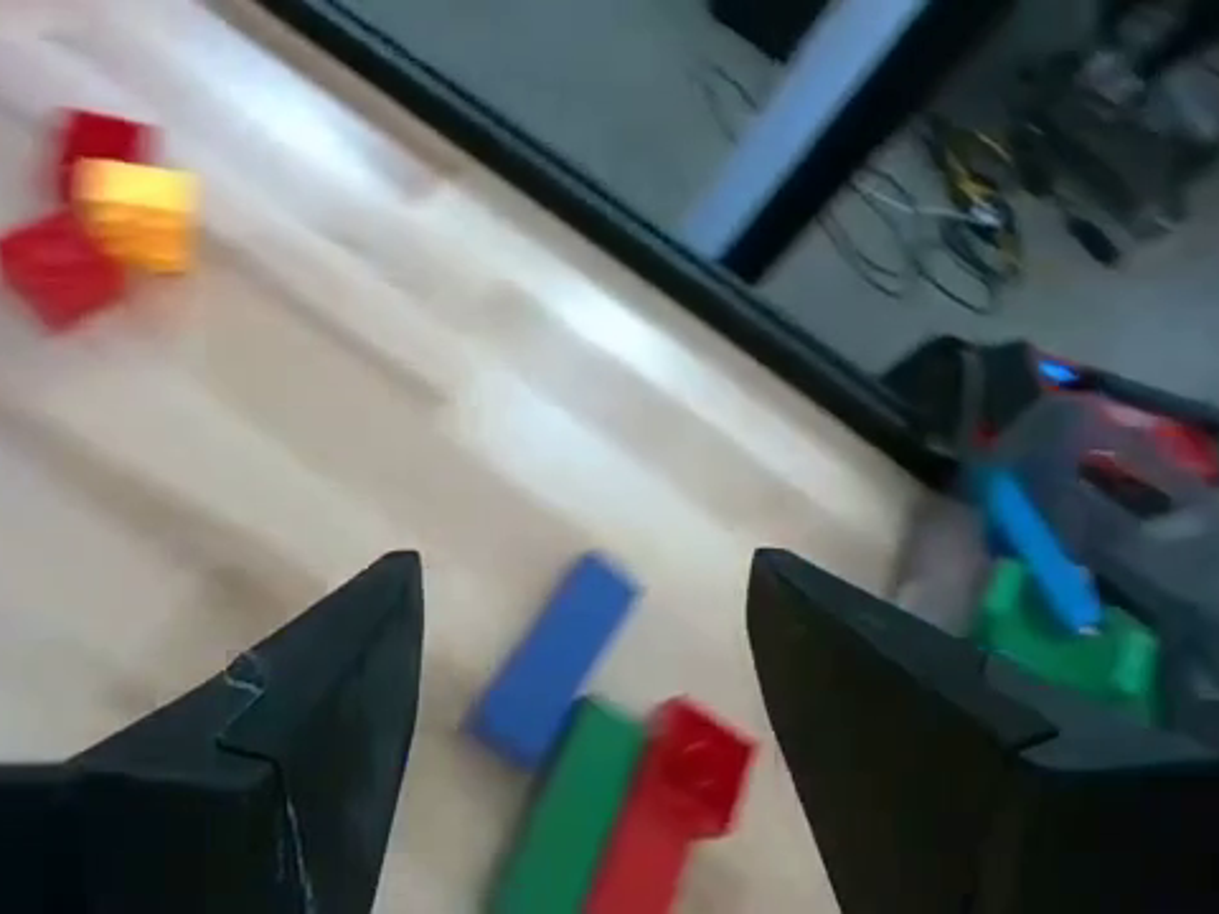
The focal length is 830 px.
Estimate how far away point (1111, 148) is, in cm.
266.1
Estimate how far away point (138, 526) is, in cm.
26.0
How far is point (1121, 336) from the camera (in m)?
2.267
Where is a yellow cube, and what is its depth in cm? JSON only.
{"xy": [138, 199], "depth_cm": 28.2}
